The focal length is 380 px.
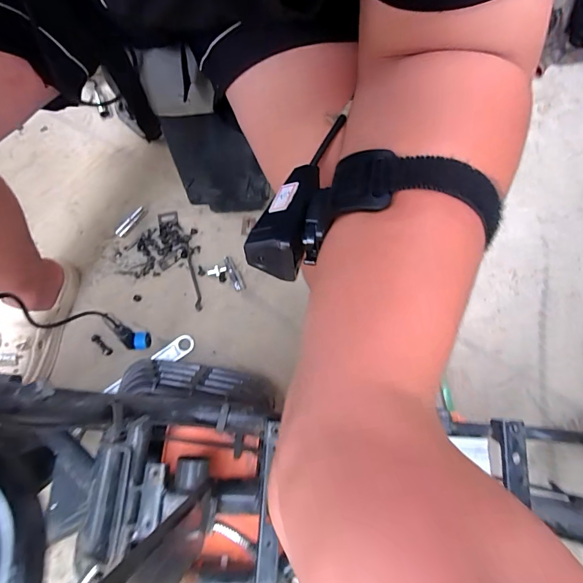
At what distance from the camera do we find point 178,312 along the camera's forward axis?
77.5 centimetres

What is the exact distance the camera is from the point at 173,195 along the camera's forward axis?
836mm

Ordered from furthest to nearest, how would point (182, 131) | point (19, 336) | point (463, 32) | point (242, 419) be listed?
point (19, 336) → point (182, 131) → point (242, 419) → point (463, 32)

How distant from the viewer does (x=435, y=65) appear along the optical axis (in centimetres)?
20.1

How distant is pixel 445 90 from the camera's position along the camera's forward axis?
7.88 inches

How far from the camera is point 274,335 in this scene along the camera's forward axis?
783mm

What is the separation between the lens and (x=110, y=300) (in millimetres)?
776

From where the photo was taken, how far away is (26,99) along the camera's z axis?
38.8 cm

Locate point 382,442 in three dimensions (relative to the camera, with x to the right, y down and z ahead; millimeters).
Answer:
(23, 38, 96)

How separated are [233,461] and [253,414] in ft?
0.270

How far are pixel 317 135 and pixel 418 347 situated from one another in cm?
19.5

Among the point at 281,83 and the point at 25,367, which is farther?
the point at 25,367

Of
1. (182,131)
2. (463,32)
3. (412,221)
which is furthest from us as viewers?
(182,131)

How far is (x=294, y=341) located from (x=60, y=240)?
0.541 metres

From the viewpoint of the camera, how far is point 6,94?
36.5 centimetres

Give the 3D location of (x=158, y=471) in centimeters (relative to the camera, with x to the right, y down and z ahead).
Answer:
(-14.6, 19.7, 41.5)

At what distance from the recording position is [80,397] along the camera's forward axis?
37.2 centimetres

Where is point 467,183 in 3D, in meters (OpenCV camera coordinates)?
(0.081, -0.049, 0.174)

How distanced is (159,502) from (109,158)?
0.733 metres

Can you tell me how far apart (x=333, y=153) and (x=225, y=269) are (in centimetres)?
54.5

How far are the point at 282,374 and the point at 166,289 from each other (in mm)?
299

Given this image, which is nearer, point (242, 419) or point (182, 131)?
point (242, 419)

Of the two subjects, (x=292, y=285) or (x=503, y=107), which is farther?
(x=292, y=285)
